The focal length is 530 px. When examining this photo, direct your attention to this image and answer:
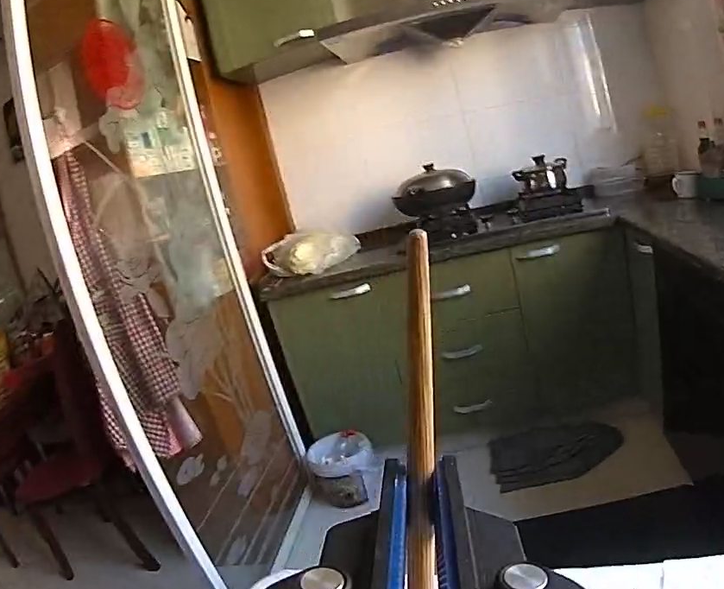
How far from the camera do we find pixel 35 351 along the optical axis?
1984 millimetres

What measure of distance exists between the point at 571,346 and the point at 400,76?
1310mm

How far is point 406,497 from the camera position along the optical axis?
0.104 m

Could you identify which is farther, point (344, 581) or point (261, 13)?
point (261, 13)

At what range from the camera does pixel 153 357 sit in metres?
1.253

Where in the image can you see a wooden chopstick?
(418, 437)

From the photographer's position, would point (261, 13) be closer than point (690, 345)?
No

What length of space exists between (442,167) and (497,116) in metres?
0.325

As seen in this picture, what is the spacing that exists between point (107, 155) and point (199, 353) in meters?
0.609

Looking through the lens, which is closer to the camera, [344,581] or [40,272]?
[344,581]

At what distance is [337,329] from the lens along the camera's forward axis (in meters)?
1.886

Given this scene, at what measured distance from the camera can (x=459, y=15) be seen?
1719mm

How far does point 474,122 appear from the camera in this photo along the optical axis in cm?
214.2

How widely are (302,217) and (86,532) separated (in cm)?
176.7

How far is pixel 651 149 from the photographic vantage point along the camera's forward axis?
6.402ft

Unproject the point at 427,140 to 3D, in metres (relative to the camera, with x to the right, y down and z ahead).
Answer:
(0.268, -0.660, 2.194)

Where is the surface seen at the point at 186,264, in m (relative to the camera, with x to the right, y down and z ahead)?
(-0.514, -0.094, 1.505)

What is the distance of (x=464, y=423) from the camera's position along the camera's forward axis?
192.7 cm
